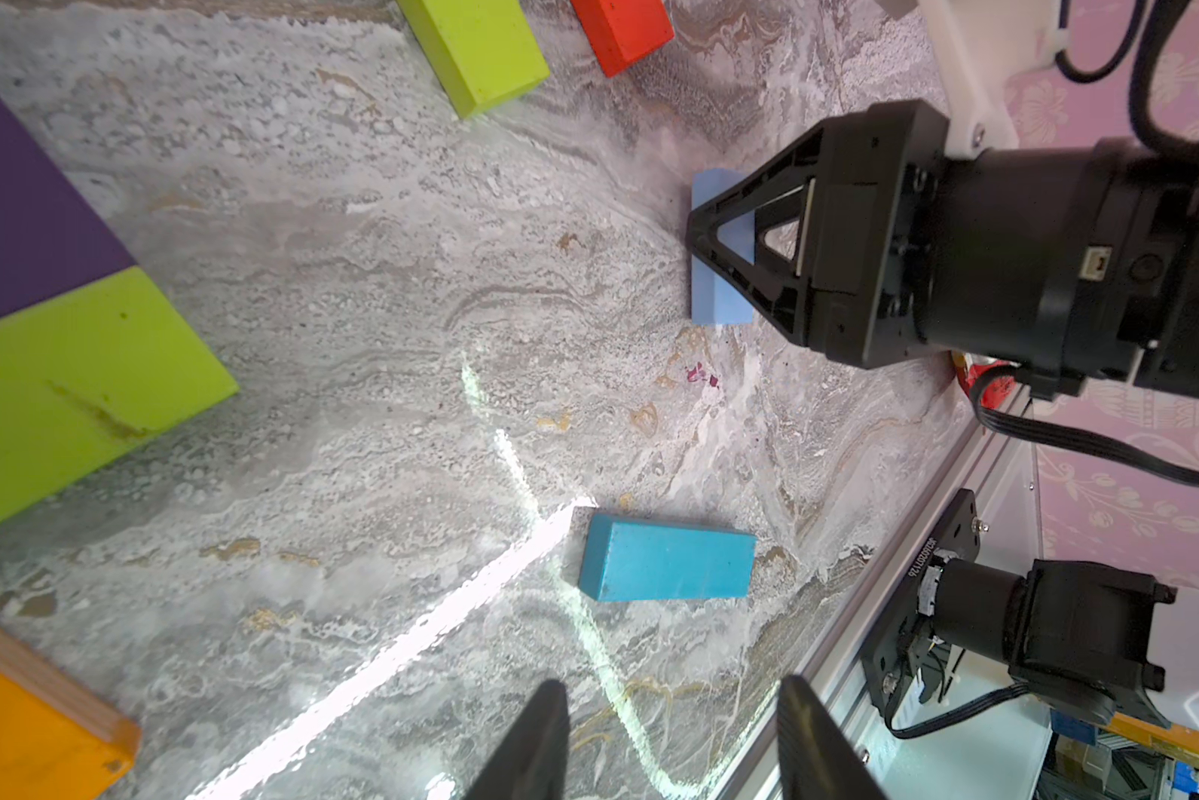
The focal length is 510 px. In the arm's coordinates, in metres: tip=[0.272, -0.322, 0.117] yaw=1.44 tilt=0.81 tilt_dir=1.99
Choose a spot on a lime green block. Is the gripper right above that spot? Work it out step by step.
Lime green block: pixel (89, 372)
Spot straight below the gripper: (468, 553)
Error right in the picture: about -0.080 m
Error up in the picture: about 0.058 m
Picture right, in the arm's axes = (cos(yaw), sin(yaw)) = (cos(1.44), sin(1.44)) = (0.130, 0.991)
Picture up, in the arm's axes = (-sin(yaw), cos(yaw)) = (-0.991, 0.130)
Move = error right * picture right + error up * picture up = -0.080 * (0.130, 0.991) + 0.058 * (-0.991, 0.130) = (-0.068, -0.072) m
New position = tip + move = (0.272, -0.322) + (-0.068, -0.072) = (0.204, -0.394) m
Distance to move = sqrt((-0.068)^2 + (-0.072)^2) = 0.099 m
Lined up (within 0.02 m)? 0.099 >= 0.02, so no
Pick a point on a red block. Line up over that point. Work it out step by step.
Red block: pixel (616, 1)
Spot straight below the gripper: (468, 553)
Error right in the picture: about 0.052 m
Error up in the picture: about 0.179 m
Picture right, in the arm's axes = (cos(yaw), sin(yaw)) = (cos(1.44), sin(1.44)) = (0.130, 0.991)
Picture up, in the arm's axes = (-sin(yaw), cos(yaw)) = (-0.991, 0.130)
Move = error right * picture right + error up * picture up = 0.052 * (0.130, 0.991) + 0.179 * (-0.991, 0.130) = (-0.171, 0.075) m
New position = tip + move = (0.272, -0.322) + (-0.171, 0.075) = (0.101, -0.247) m
Distance to move = sqrt((-0.171)^2 + 0.075^2) = 0.187 m
Lined up before moving (within 0.02 m)? 0.187 >= 0.02, so no
